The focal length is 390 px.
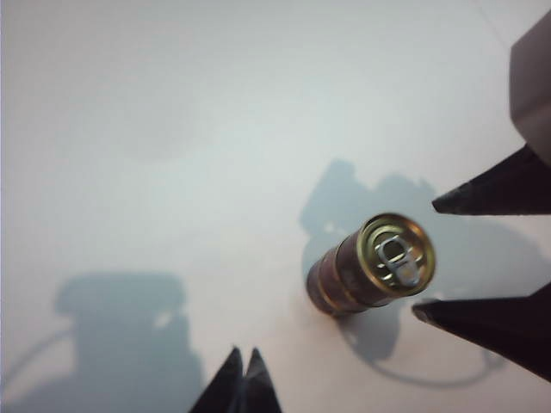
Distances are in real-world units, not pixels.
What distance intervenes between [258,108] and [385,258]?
0.702ft

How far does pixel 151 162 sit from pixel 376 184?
215 millimetres

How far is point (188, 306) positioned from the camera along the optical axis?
31.5 centimetres

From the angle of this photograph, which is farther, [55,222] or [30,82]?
[30,82]

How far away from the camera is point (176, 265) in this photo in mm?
323

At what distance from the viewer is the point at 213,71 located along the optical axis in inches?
15.46

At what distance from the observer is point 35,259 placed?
0.993 feet

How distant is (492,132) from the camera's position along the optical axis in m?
0.447

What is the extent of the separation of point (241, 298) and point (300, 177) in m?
0.126

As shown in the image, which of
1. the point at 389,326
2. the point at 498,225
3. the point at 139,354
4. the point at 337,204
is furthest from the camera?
the point at 498,225

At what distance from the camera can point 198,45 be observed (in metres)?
0.399

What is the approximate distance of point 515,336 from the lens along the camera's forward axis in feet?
0.574

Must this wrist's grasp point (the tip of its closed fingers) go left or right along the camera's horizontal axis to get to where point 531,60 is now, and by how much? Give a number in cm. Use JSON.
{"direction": "right", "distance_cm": 9.1}

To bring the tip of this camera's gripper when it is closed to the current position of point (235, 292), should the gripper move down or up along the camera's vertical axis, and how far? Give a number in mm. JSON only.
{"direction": "down", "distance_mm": 33}

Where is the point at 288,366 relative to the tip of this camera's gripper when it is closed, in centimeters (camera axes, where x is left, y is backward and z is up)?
(-1.4, -22.0, -9.1)

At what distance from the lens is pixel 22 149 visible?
0.328 meters

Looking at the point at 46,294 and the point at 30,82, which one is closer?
the point at 46,294

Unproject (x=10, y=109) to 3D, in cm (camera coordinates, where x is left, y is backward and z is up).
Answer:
(23.4, -33.7, 8.4)

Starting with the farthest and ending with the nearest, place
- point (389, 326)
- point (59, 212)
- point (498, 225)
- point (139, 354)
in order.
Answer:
1. point (498, 225)
2. point (389, 326)
3. point (59, 212)
4. point (139, 354)

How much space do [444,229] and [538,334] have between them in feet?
0.749

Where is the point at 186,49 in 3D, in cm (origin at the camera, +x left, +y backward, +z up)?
(9.7, -39.5, 15.9)

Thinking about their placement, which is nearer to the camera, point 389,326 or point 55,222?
point 55,222

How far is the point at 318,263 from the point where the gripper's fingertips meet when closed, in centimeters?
21.4

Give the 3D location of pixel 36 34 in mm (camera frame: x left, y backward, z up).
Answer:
(230, -365, 161)

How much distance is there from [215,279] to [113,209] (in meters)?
0.103

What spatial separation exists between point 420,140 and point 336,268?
223mm

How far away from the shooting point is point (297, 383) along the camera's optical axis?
0.313 m
